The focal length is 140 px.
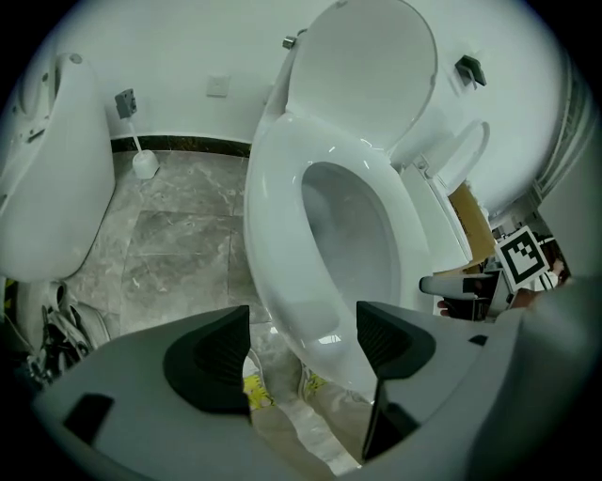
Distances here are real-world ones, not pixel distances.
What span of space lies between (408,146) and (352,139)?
2.485 feet

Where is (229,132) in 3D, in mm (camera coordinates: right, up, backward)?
(-348, 505, -544)

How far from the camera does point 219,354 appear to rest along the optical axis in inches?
2.68

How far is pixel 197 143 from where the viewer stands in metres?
0.539

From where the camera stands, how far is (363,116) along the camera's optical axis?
27.5 cm

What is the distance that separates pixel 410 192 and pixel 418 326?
91.7 centimetres

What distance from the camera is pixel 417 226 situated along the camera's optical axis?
0.256m

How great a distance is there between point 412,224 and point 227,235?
1.885ft

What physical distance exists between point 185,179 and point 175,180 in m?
0.049

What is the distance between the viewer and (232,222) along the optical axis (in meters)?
0.531

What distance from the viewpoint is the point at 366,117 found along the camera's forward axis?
0.276 m

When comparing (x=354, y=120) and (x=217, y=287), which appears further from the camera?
(x=217, y=287)

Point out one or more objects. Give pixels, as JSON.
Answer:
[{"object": "raised lid", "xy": [367, 66]}]

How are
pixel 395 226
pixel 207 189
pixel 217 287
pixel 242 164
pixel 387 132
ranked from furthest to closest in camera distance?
pixel 242 164 → pixel 207 189 → pixel 217 287 → pixel 387 132 → pixel 395 226

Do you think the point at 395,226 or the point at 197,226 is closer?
the point at 395,226

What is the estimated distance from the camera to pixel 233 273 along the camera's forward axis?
46.1 cm

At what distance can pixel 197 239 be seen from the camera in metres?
0.449

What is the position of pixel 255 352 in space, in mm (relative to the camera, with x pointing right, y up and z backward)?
(-155, -374, -376)
